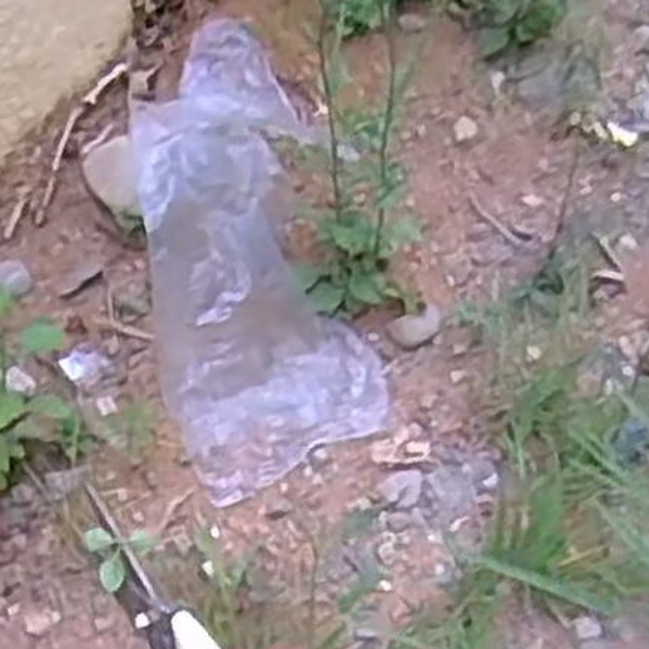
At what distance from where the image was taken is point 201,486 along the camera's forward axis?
0.62 m

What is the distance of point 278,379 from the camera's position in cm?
67.1

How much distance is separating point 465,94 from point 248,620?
42.4 centimetres

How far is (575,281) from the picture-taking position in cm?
74.5

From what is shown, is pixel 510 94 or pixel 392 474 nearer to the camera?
pixel 392 474

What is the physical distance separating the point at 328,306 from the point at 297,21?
229 millimetres

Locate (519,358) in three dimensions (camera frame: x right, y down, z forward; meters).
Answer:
(0.113, 0.022, 0.693)

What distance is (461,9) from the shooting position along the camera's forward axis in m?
0.85

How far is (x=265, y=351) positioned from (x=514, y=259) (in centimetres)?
18.1

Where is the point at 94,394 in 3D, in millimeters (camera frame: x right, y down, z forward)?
(-135, 40, 648)

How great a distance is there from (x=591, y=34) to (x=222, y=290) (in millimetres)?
397

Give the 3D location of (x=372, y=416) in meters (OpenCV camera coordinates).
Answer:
(0.027, 0.055, 0.666)

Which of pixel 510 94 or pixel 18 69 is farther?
pixel 510 94

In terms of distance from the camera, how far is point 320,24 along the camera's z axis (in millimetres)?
804

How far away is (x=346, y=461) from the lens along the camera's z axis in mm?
654

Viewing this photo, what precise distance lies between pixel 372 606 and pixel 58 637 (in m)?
0.17

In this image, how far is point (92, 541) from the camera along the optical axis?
1.579ft

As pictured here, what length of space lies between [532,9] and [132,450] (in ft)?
1.48

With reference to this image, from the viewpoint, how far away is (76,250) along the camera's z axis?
27.53 inches

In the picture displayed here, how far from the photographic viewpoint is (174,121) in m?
0.66
